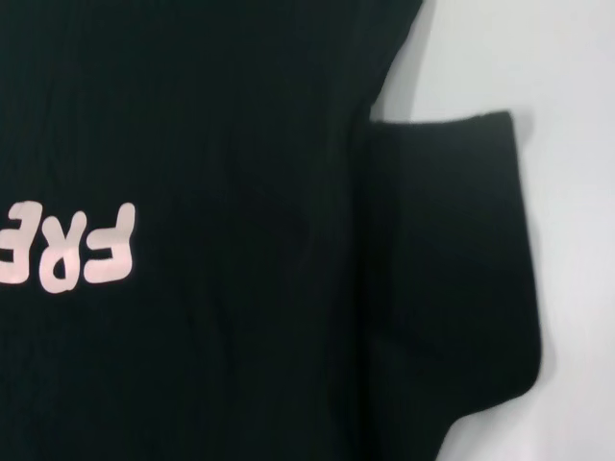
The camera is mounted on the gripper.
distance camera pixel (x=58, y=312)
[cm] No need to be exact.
about 35 cm
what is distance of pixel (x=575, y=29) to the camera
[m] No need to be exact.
about 0.27 m
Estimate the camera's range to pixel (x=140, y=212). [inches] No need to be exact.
about 14 in
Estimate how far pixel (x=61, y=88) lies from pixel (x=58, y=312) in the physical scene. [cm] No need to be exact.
about 16 cm
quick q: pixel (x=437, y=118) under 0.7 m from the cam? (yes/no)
yes
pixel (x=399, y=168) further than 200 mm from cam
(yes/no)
yes
